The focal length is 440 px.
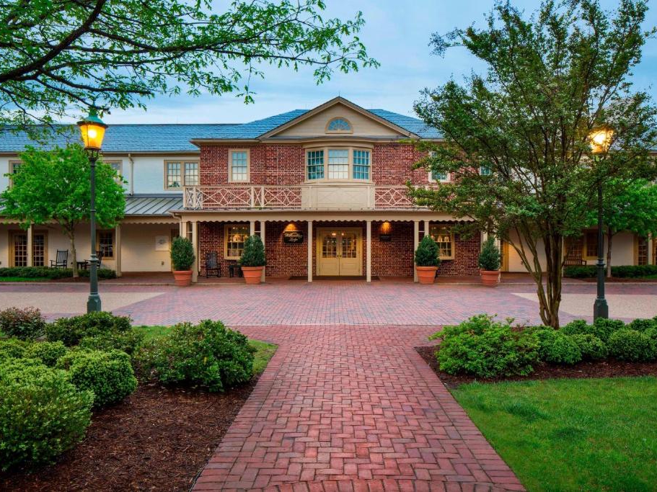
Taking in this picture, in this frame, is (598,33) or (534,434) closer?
(534,434)

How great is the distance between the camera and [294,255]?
797 inches

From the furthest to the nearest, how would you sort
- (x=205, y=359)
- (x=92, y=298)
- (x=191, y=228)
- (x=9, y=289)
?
1. (x=191, y=228)
2. (x=9, y=289)
3. (x=92, y=298)
4. (x=205, y=359)

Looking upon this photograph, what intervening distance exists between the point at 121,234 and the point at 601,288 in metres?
21.1

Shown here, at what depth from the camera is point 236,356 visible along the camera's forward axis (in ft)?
17.8

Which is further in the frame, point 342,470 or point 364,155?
point 364,155

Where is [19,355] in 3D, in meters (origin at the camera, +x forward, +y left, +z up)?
(5.25, 3.68, -1.31)

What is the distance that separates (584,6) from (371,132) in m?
13.0

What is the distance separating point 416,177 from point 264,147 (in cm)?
711

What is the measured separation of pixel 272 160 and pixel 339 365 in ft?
49.1

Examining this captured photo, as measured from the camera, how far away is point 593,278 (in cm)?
1872

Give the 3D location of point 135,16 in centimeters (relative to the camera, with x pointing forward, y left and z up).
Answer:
(567, 249, 297)

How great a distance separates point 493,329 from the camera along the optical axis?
6.43 m

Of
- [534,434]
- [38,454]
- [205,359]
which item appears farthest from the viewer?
[205,359]

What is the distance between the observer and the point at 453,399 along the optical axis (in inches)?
197

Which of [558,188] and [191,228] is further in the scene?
[191,228]

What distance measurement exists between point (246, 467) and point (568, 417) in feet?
10.5

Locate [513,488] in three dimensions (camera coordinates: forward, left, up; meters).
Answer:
(3.17, -1.36, -1.78)

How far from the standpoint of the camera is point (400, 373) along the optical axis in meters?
5.99

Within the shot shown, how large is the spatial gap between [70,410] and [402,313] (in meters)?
8.23

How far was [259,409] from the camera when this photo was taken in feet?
15.6

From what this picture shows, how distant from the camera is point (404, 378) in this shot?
5772 mm

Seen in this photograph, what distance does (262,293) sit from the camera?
14.7 m
